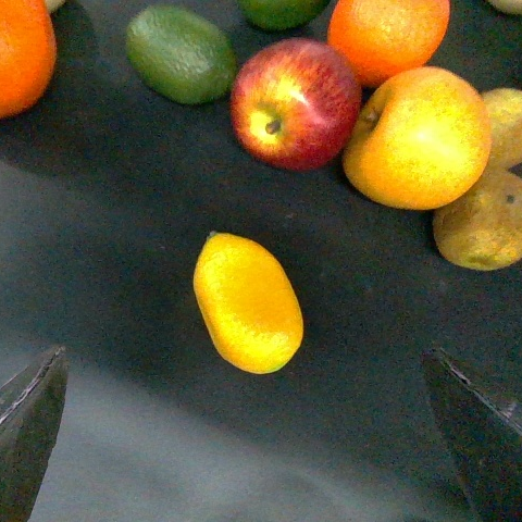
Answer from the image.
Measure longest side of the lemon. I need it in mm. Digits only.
79
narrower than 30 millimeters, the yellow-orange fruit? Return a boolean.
false
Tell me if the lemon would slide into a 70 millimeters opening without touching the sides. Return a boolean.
true
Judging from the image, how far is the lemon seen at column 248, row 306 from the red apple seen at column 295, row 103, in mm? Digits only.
117
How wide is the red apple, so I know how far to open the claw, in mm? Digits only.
73
